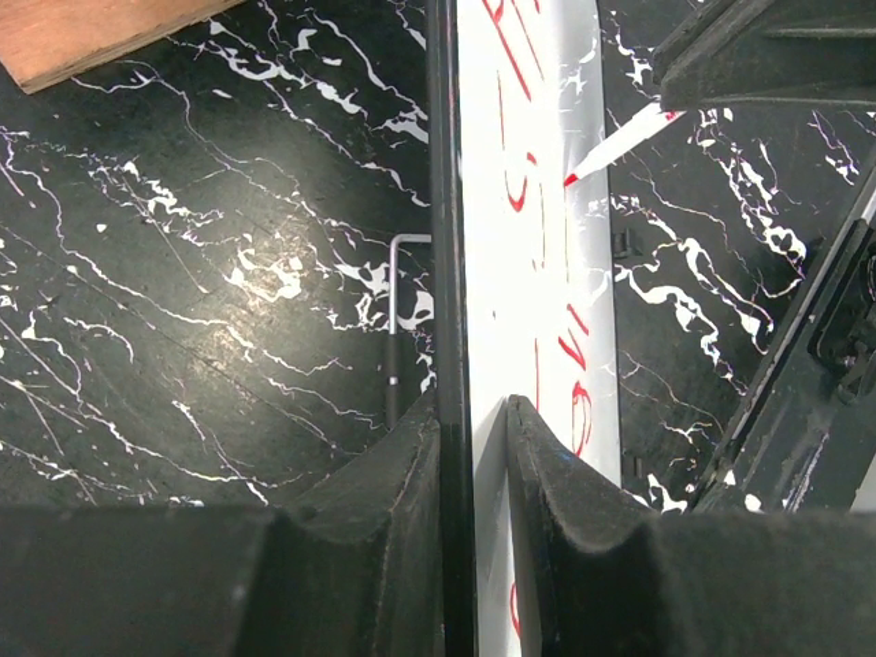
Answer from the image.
Horizontally, is the marker at column 650, row 119 to the left or right of the gripper in the frame? Answer: right
Must the gripper travel right to line up horizontally with the board at column 49, row 37, which stays where it is? Answer: no
